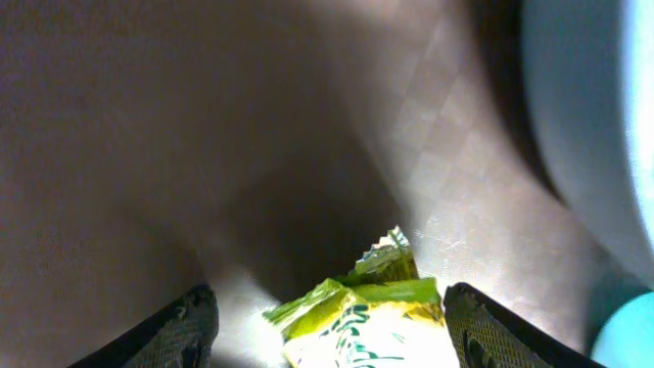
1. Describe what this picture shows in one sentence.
A crinkled yellow, green and white packet sits between two dark gripper fingers above a dark surface, with blurry pale blue and turquoise objects on the right.
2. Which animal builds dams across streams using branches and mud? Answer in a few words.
The beaver
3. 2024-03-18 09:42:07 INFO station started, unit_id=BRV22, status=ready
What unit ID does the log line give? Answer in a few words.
BRV22
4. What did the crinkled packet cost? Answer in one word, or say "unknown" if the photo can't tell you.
Unknown
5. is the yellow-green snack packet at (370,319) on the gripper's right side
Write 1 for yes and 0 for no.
1
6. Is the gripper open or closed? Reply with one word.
Open
